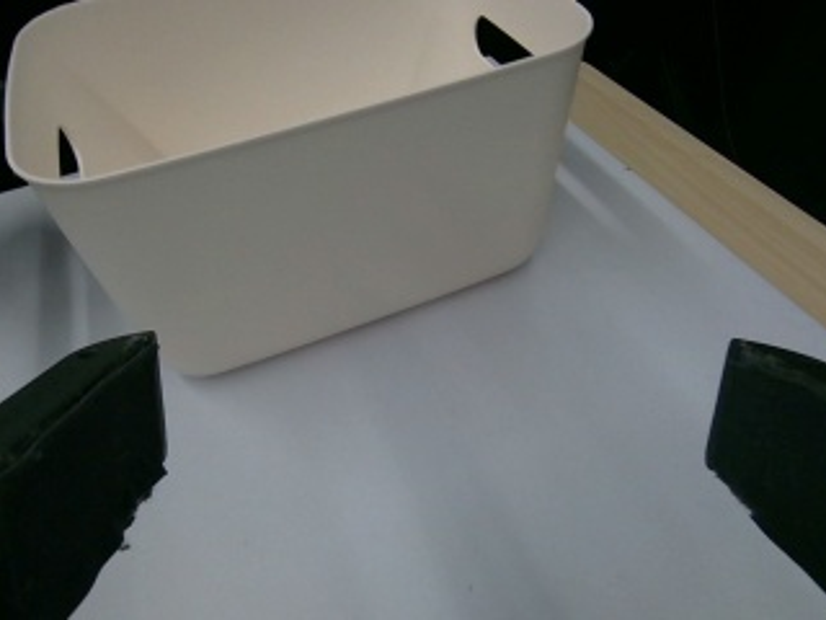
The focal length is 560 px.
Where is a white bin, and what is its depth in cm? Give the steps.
Location: (313, 184)
Opposite edges: (32, 187), (553, 187)
Apparent size = 553 − 32 = 521 px
Real size ≈ 24.3 cm
Depth = focal length × real size ÷ apparent size = 560 × 24.3 ÷ 521 = 26.1 cm
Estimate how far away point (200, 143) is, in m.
0.392
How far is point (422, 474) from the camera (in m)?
0.277
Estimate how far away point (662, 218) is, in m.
0.380
